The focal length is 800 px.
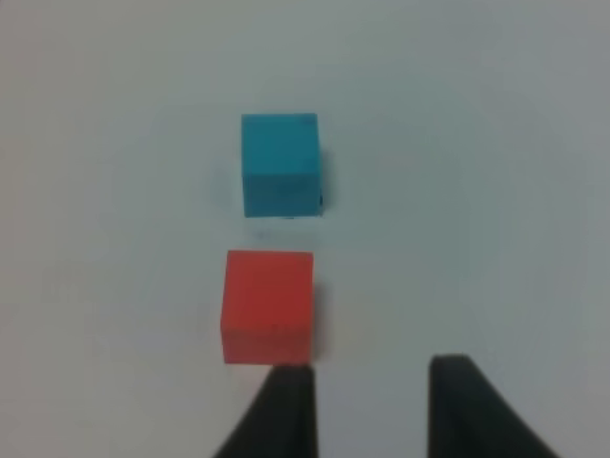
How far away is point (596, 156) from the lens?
1.531 ft

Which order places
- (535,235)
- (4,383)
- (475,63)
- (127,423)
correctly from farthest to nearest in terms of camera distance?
(475,63) > (535,235) > (4,383) > (127,423)

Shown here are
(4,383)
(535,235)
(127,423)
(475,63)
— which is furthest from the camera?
(475,63)

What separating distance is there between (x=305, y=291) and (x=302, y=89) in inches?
6.68

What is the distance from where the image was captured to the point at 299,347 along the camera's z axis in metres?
0.37

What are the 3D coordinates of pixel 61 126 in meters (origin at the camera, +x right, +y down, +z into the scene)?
(-0.138, -0.058, 0.459)

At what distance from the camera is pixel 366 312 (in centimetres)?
39.8

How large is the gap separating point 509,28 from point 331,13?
12.0cm

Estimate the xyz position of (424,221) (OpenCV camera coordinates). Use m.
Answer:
(0.065, -0.004, 0.433)

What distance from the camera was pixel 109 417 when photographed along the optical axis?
106mm

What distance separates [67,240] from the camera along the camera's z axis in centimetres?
41.5

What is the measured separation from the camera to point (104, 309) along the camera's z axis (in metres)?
0.39

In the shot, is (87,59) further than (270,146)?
Yes

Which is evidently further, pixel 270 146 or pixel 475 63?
pixel 475 63

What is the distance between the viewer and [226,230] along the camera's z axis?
424mm

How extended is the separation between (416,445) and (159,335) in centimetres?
13.0

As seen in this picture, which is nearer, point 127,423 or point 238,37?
point 127,423

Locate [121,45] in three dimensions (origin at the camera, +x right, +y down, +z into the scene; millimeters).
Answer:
(-114, -114, 500)

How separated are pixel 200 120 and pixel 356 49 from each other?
11.5 cm

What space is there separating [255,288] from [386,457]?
9.4cm

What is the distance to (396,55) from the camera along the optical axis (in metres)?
0.51

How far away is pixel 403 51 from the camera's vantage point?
1.676 ft

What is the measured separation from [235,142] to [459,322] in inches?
6.45
